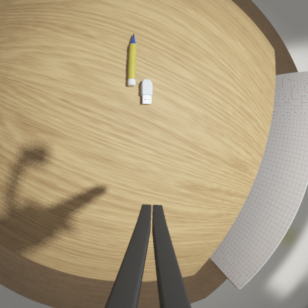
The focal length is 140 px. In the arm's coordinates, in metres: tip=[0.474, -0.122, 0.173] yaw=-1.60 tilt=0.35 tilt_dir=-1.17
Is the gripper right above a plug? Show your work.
Plug: at (146, 91)
Spot straight below the gripper: (131, 171)
Gap right in the image ≈ 0.016 m
Gap up in the image ≈ 0.112 m
Image right, in the arm's axes = (cos(yaw), sin(yaw)) = (cos(-1.60), sin(-1.60)) = (-0.029, -1.000)
Image up, in the arm's axes = (-sin(yaw), cos(yaw)) = (1.000, -0.029)
Move = gap right * image right + gap up * image up = 0.016 * (-0.029, -1.000) + 0.112 * (1.000, -0.029) = (0.112, -0.019) m
Goal = tip + move = (0.474, -0.122) + (0.112, -0.019) = (0.586, -0.141) m
Distance to move = sqrt(0.112^2 + (-0.019)^2) = 0.114 m
Lined up (within 0.02 m)? 0.114 >= 0.02, so no
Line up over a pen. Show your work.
Pen: at (132, 63)
Spot straight below the gripper: (131, 171)
Gap right in the image ≈ -0.006 m
Gap up in the image ≈ 0.152 m
Image right, in the arm's axes = (cos(yaw), sin(yaw)) = (cos(-1.60), sin(-1.60)) = (-0.029, -1.000)
Image up, in the arm's axes = (-sin(yaw), cos(yaw)) = (1.000, -0.029)
Move = gap right * image right + gap up * image up = -0.006 * (-0.029, -1.000) + 0.152 * (1.000, -0.029) = (0.152, 0.002) m
Goal = tip + move = (0.474, -0.122) + (0.152, 0.002) = (0.626, -0.120) m
Distance to move = sqrt(0.152^2 + 0.002^2) = 0.152 m
Already lined up (within 0.02 m)? 0.152 >= 0.02, so no
